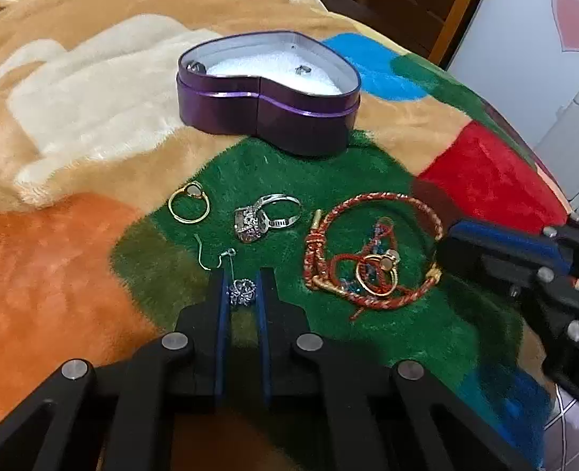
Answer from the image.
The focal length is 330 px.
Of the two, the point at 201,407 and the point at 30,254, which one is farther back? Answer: Checking the point at 201,407 against the point at 30,254, the farther from the camera turns out to be the point at 30,254.
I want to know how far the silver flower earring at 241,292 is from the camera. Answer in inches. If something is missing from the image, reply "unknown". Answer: The silver flower earring at 241,292 has a depth from the camera of 4.8 inches.
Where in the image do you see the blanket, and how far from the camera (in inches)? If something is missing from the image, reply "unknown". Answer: 29,279, 3.4 inches
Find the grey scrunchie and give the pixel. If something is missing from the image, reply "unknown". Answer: unknown
